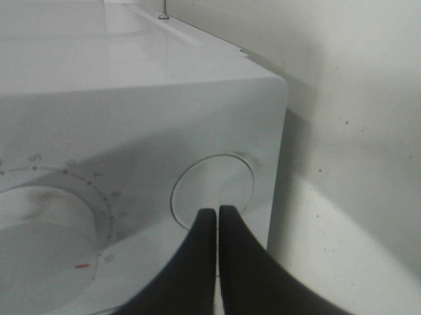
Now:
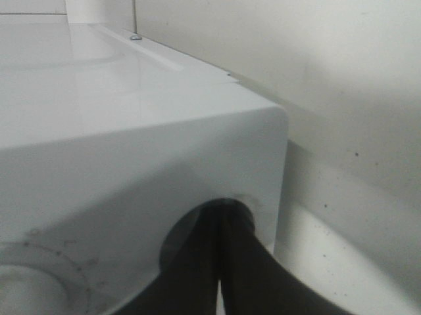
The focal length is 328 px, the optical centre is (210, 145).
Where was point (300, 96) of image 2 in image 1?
[305, 71]
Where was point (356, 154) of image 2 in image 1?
[346, 122]
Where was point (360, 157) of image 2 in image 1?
[350, 125]
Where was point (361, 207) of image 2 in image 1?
[349, 170]
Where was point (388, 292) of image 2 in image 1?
[367, 244]
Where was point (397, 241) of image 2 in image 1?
[376, 199]
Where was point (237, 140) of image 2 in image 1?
[240, 103]
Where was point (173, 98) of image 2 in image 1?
[189, 66]
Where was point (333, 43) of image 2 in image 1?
[334, 22]
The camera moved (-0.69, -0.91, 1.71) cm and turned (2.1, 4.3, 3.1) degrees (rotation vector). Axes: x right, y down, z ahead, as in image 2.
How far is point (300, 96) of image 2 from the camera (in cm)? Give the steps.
In image 1: (305, 71)
Lens distortion: small
Without the rotation = (305, 71) rotated by (-2.1, -4.3, -3.1) degrees = (275, 81)
Shift in x = 275 − 300 = -25 px
Pixels from centre = 275 − 210 = 65 px
Depth = (focal length × move right − pixels from centre × move ahead) ÷ shift = (328 × (-0.69) − 65 × 1.71) ÷ (-25) = (-226.32 − 111.15) ÷ (-25) = -337.47 ÷ (-25) = 13.5 cm
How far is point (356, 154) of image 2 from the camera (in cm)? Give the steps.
In image 1: (346, 122)
Lens distortion: small
Without the rotation = (346, 122) rotated by (-2.1, -4.3, -3.1) degrees = (317, 128)
Shift in x = 317 − 356 = -39 px
Pixels from centre = 317 − 210 = 107 px
Depth = (focal length × move right − pixels from centre × move ahead) ÷ shift = (328 × (-0.69) − 107 × 1.71) ÷ (-39) = (-226.32 − 182.97) ÷ (-39) = -409.29 ÷ (-39) = 10.5 cm
